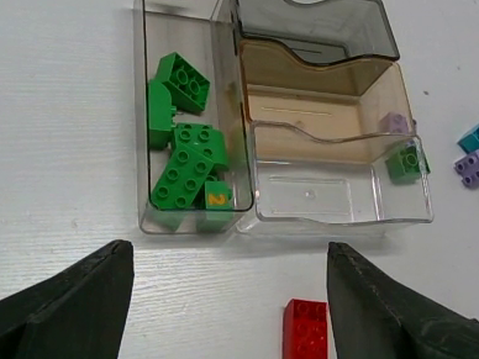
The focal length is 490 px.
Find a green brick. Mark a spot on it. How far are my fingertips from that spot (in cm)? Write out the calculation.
Where the fingertips would meet: at (227, 252), depth ≈ 14.9 cm
Green brick: at (189, 88), depth ≈ 42.5 cm
Forward = object depth - fingertip depth = 42.5 - 14.9 = 27.6 cm
Right of the fingertips ≈ -4.3 cm
Down from the fingertips ≈ -11.3 cm
Total distance = √(forward² + right² + down²) = √(27.6² + (-4.3)² + (-11.3)²) = 30.1 cm
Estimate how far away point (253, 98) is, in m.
0.47
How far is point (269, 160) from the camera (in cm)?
44.7
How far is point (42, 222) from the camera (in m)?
0.37
